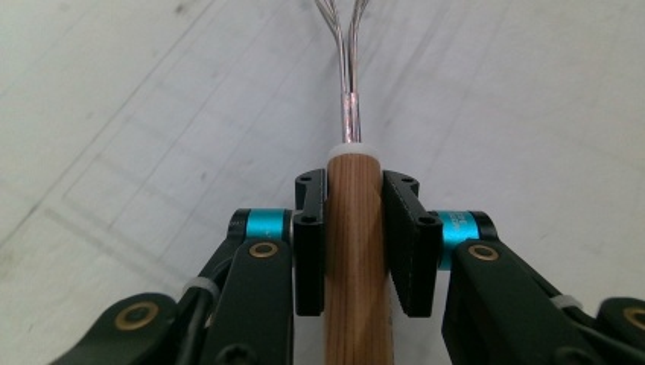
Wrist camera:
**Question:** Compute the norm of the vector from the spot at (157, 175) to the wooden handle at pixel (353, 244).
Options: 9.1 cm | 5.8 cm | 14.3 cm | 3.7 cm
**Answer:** 9.1 cm

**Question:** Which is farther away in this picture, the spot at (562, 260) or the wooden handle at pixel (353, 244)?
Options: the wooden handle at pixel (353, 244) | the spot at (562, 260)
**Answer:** the spot at (562, 260)

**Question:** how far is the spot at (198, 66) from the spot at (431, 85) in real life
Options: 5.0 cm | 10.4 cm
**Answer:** 10.4 cm

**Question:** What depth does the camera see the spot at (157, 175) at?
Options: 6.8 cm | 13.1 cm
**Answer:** 13.1 cm

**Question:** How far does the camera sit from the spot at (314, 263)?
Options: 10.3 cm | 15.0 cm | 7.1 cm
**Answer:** 7.1 cm

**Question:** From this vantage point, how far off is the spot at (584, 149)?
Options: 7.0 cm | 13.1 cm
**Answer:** 13.1 cm

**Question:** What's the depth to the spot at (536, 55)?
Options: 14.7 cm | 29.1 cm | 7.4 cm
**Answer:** 14.7 cm

